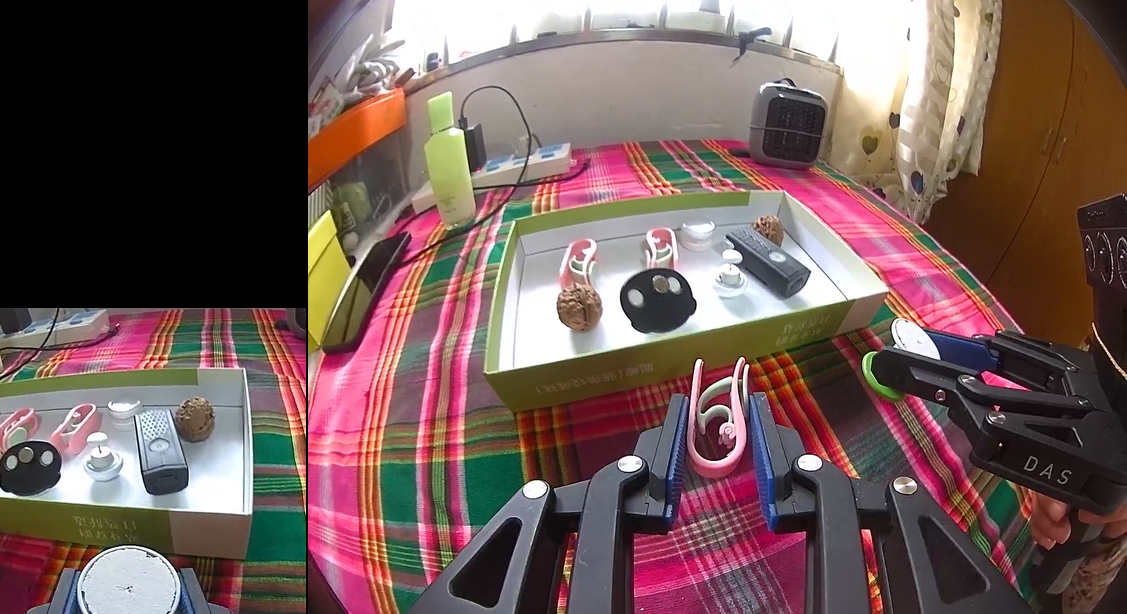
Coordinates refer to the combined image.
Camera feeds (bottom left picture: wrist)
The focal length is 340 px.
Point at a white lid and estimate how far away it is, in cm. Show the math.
Location: (130, 601)
Opposite edges: (77, 592), (179, 592)
Size in the image = 179 - 77 = 102 px
Real size ~ 3.4 cm
Depth = focal length * real size / size in the image = 340 * 3.4 / 102 = 11.3 cm
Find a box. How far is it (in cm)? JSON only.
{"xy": [127, 527], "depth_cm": 16.7}
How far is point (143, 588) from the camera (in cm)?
10.8
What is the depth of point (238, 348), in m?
0.347
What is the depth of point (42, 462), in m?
0.226
